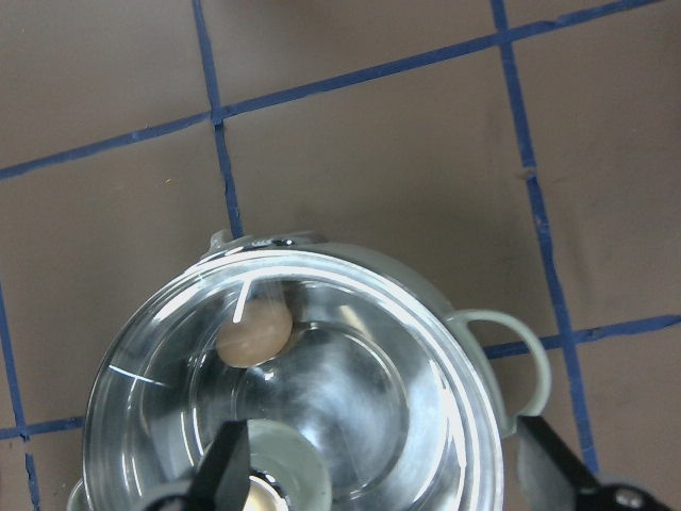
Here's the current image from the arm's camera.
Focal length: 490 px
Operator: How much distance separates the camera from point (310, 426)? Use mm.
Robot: 371
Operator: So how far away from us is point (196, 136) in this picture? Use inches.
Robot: 16.8
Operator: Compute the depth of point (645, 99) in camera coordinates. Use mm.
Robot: 365
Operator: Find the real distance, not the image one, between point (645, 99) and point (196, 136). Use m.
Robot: 0.359
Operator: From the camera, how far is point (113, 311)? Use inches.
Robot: 17.3
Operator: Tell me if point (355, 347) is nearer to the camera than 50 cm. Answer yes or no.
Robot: Yes.
